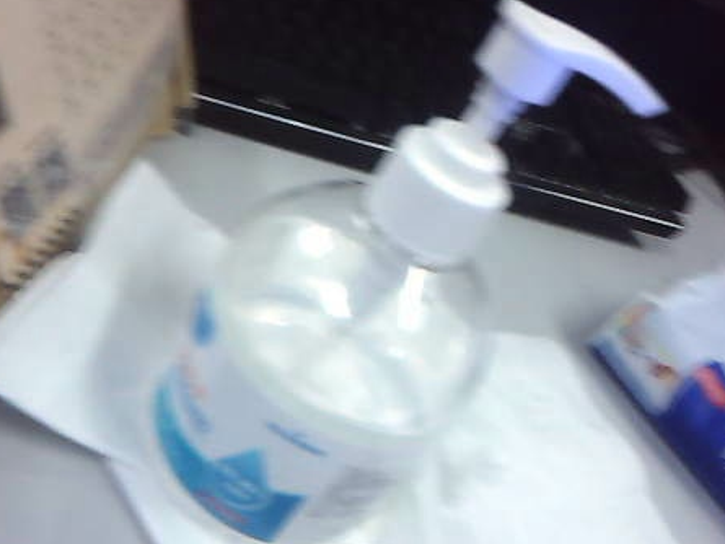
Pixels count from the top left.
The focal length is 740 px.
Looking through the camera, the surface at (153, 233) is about 0.252 metres away.
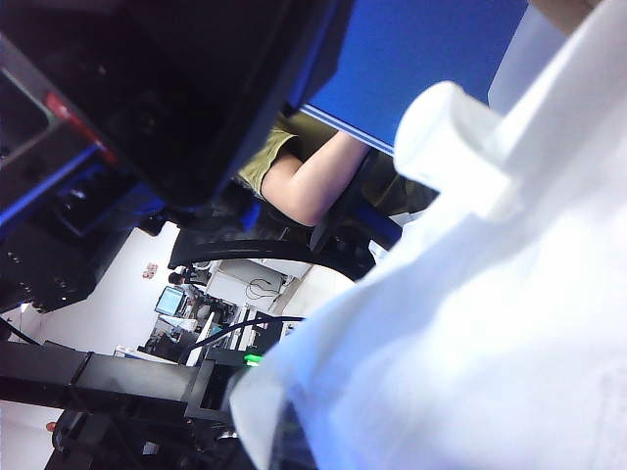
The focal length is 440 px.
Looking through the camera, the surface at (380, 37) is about 0.385 metres away.
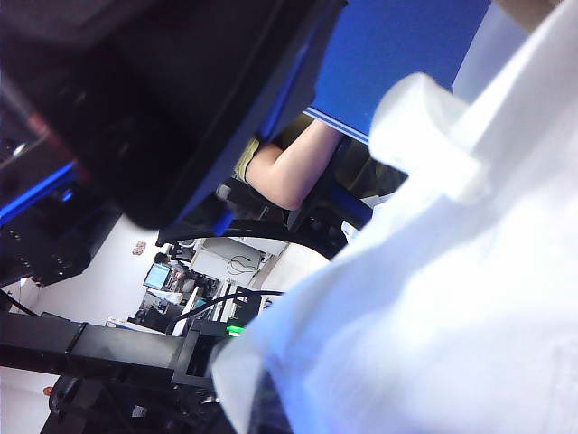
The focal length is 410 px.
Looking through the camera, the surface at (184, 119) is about 0.096 metres away.
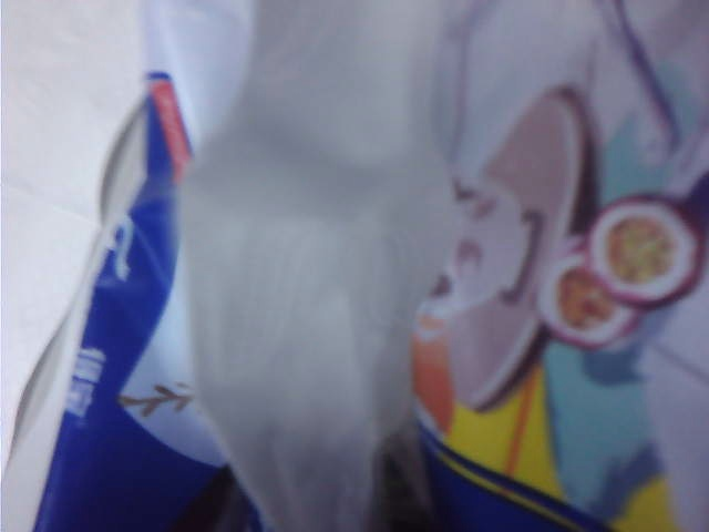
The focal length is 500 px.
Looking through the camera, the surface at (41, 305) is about 0.147 metres away.
